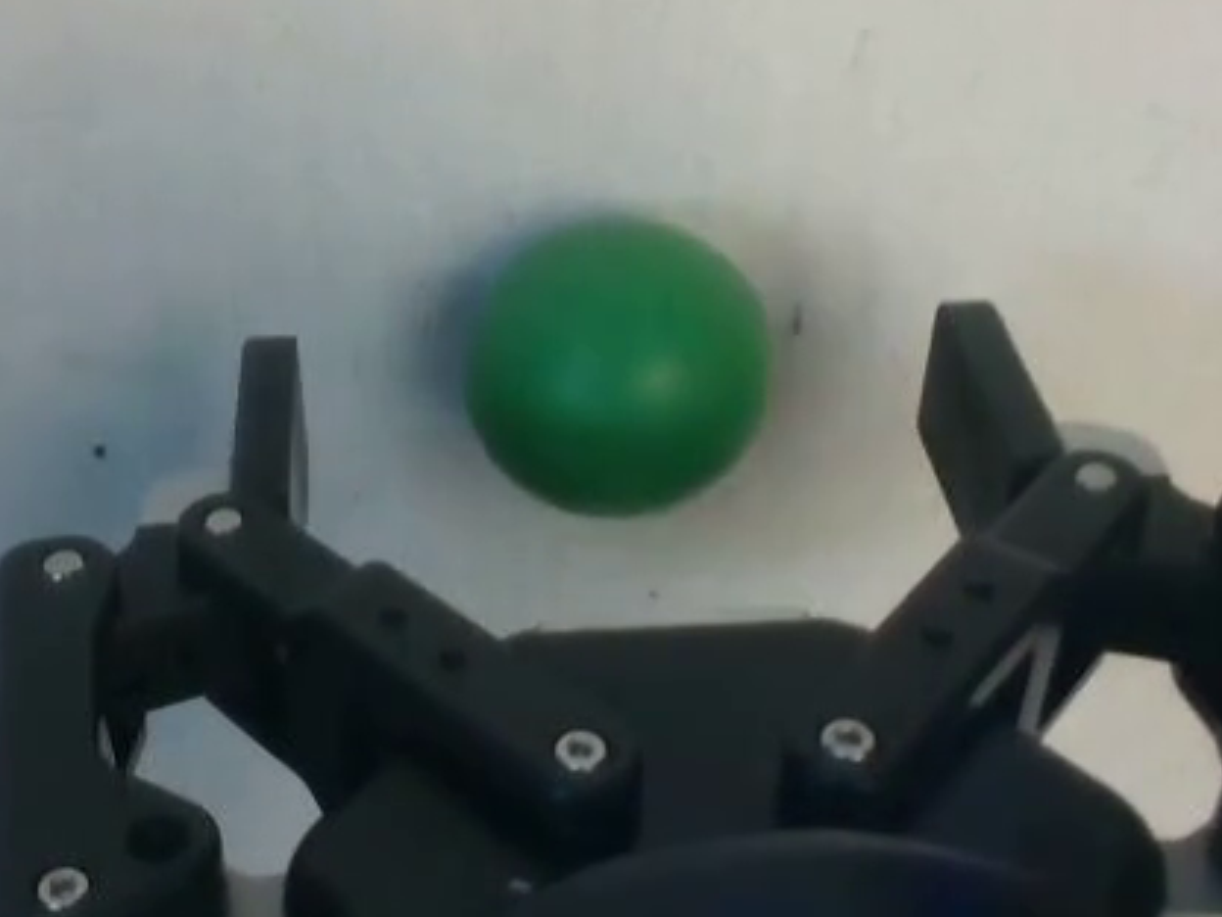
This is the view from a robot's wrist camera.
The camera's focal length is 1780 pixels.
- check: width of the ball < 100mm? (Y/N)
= Y.
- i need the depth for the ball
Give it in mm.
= 238
